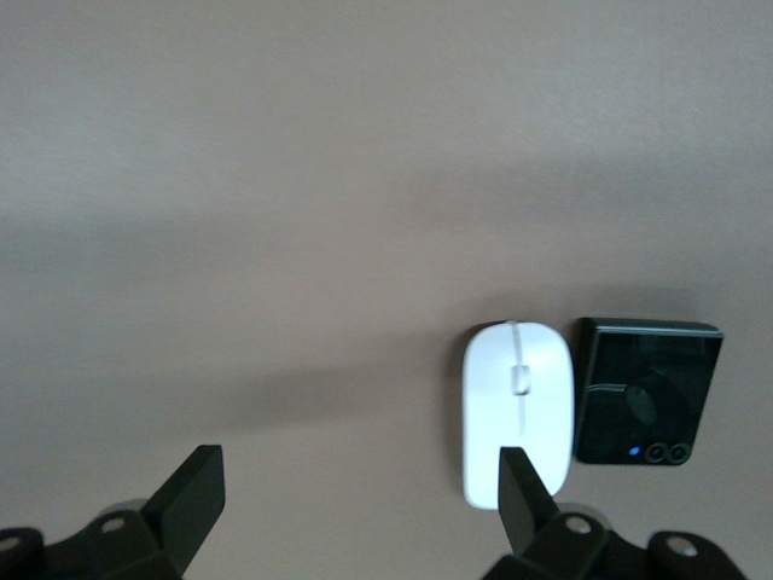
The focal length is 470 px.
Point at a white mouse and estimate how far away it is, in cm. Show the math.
Position in the image: (516, 377)
Edge pixels: (463, 415), (573, 415)
Size in the image = 573 - 463 = 110 px
Actual size ≈ 5.7 cm
Distance from the camera = focal length * actual size / size in the image = 470 * 5.7 / 110 = 24.4 cm
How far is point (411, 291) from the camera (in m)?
0.24
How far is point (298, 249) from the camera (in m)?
0.24
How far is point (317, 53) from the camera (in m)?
0.21
